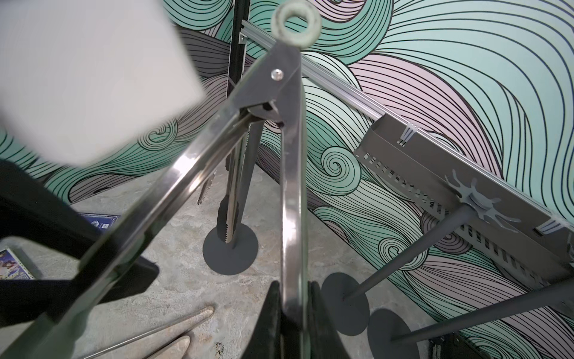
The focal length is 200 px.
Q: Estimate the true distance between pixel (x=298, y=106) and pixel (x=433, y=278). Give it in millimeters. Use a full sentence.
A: Pixel (x=298, y=106) and pixel (x=433, y=278) sit about 673 mm from each other.
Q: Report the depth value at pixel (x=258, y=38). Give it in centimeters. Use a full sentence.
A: In this image, the depth of pixel (x=258, y=38) is roughly 58.7 cm.
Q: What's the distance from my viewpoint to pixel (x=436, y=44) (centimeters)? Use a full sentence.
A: Pixel (x=436, y=44) lies at roughly 38.0 cm from the camera.
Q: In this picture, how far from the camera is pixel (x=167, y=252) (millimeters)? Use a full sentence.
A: From the lens, pixel (x=167, y=252) is about 479 mm away.
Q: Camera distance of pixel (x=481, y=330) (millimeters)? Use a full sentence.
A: The estimated depth of pixel (x=481, y=330) from the camera is 531 mm.
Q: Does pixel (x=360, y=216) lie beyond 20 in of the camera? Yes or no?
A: yes
